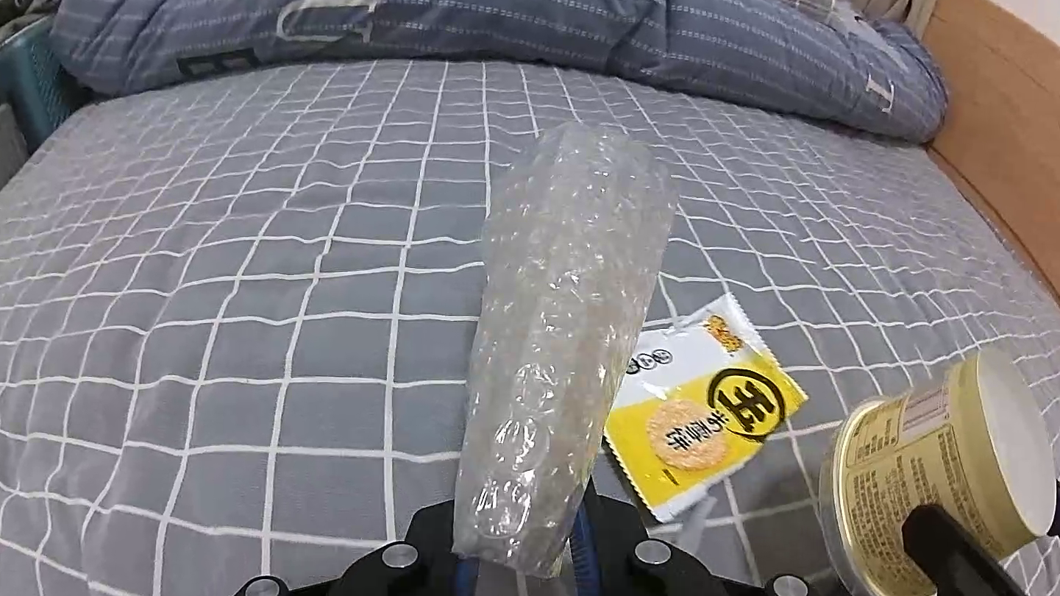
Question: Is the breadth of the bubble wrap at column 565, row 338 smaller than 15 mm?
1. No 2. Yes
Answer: 1

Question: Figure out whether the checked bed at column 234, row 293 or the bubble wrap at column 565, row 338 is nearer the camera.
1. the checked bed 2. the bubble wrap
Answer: 2

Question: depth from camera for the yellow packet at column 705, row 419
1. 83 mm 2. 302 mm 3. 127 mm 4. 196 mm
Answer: 4

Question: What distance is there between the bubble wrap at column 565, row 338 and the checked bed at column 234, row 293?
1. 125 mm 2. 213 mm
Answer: 2

